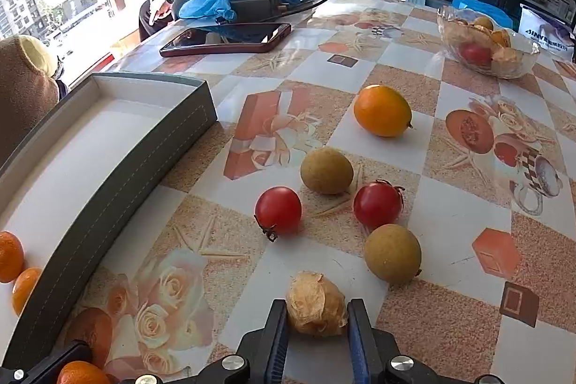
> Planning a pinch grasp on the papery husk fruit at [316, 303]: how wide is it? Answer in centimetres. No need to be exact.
2 cm
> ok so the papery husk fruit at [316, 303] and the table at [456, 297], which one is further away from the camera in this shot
The table
